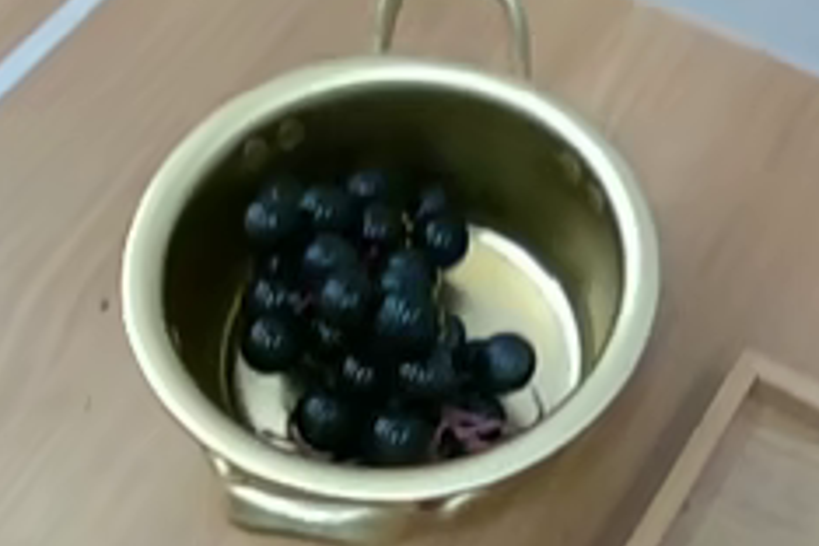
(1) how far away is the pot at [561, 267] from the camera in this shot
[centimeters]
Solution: 42.6 centimeters.
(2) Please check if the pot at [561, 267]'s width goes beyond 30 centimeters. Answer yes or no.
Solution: No.
